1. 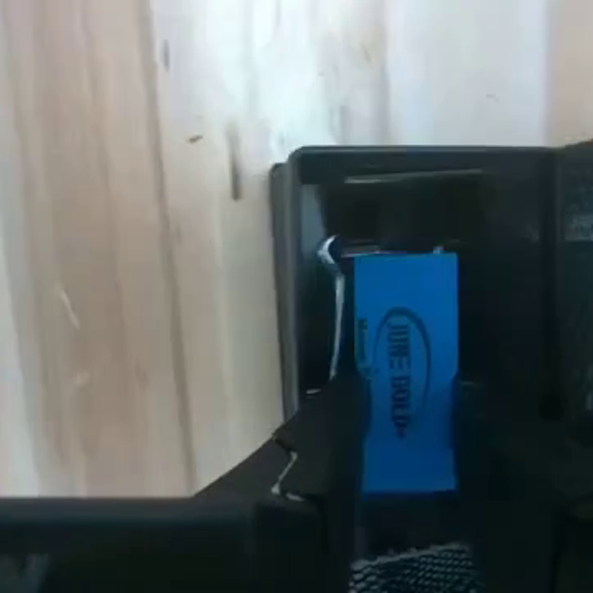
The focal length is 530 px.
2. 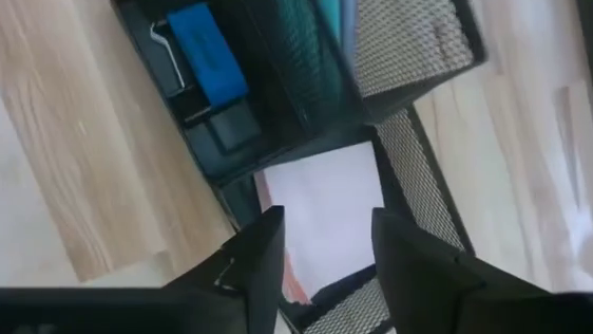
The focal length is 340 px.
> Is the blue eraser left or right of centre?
left
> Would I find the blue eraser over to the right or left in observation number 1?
right
